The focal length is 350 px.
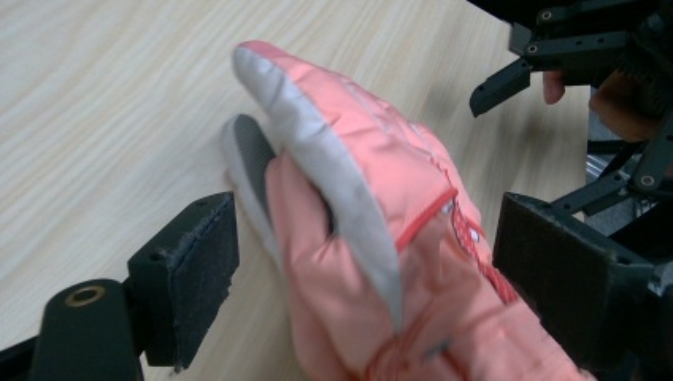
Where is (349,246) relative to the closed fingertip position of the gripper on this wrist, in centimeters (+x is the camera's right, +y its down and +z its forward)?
(-0.5, 1.3, 1.1)

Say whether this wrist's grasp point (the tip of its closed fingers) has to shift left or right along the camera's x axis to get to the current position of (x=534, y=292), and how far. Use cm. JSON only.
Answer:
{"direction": "right", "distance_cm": 3.7}

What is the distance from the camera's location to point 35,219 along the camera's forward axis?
16.3 centimetres

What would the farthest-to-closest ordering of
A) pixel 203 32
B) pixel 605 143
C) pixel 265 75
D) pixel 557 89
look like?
pixel 605 143 → pixel 203 32 → pixel 557 89 → pixel 265 75

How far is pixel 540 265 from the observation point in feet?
0.260

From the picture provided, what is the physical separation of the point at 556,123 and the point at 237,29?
0.901 ft

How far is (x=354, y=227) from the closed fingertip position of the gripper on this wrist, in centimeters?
1.1

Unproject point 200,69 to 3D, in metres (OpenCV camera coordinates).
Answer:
(-0.090, -0.081, 0.227)

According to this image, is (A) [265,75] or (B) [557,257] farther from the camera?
(A) [265,75]

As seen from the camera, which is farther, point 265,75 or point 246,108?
point 246,108

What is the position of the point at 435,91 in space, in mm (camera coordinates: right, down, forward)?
(79, -80, 276)

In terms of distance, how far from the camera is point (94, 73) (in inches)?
8.07

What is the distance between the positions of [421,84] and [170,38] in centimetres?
18.6

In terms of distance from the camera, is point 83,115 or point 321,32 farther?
point 321,32

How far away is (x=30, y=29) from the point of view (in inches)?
8.11

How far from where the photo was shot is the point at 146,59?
8.62 inches

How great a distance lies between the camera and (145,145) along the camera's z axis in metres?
0.194

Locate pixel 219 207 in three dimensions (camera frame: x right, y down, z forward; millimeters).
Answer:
(-29, 4, 87)

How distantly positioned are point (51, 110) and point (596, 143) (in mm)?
1476

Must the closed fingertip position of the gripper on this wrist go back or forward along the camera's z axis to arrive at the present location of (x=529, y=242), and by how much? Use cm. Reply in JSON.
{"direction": "back", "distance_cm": 3.1}

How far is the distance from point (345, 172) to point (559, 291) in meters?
0.073

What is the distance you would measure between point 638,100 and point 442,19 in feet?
0.570

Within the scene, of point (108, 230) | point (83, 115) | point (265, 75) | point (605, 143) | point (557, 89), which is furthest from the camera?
point (605, 143)

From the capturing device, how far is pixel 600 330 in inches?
2.49

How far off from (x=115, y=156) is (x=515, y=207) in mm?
195

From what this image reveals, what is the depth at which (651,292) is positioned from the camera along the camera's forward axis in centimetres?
6.1

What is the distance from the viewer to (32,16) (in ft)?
0.687
